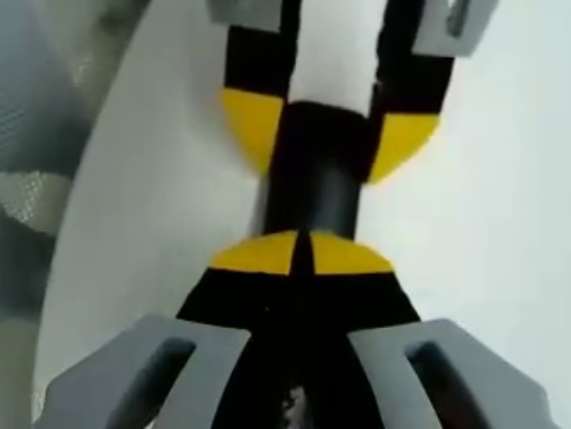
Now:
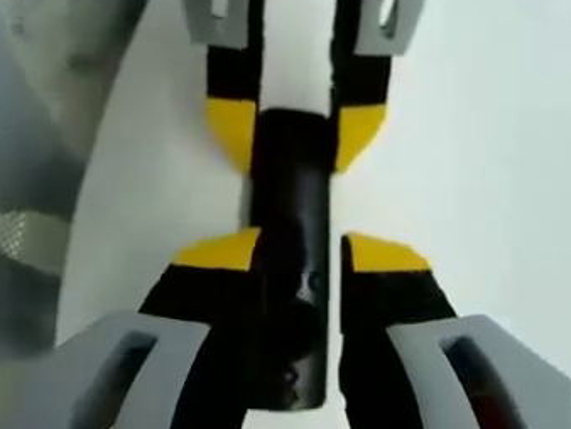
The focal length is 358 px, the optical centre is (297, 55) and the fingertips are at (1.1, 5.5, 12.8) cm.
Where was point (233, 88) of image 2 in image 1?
[258, 81]
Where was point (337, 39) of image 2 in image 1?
[386, 31]
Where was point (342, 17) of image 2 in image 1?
[395, 7]
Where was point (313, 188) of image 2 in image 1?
[340, 195]
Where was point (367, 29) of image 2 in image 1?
[430, 22]
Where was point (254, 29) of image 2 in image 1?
[289, 10]
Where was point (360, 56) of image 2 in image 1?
[418, 55]
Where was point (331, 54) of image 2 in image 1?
[379, 48]
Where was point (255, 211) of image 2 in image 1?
[271, 217]
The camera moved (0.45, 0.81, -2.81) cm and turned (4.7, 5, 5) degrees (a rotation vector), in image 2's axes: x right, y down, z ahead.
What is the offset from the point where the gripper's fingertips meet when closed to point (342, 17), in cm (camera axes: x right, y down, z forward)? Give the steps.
Same point in image 1: (395, 7)
Lens distortion: too large to triangulate
Depth ≈ 14.2 cm
Right of the camera = (x − centre x) × depth / focal length = (342 − 297) × 14.2 / 358 = 1.8 cm
Down from the camera = (y − centre y) × depth / focal length = (17 − 55) × 14.2 / 358 = -1.5 cm
From the fingertips = (right, down, depth) − fingertips = (1.8, -1.5, 14.2) − (1.1, 5.5, 12.8) = (0.7, -7.0, 1.4) cm
Would closing now pinch that exact spot? no
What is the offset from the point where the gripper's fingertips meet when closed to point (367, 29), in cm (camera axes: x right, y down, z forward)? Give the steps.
Same point in image 1: (430, 22)
Lens distortion: too large to triangulate
Depth ≈ 13.6 cm
Right of the camera = (x − centre x) × depth / focal length = (367 − 297) × 13.6 / 358 = 2.7 cm
Down from the camera = (y − centre y) × depth / focal length = (29 − 55) × 13.6 / 358 = -1.0 cm
From the fingertips = (right, down, depth) − fingertips = (2.7, -1.0, 13.6) − (1.1, 5.5, 12.8) = (1.6, -6.5, 0.8) cm
Would closing now pinch that exact spot? no
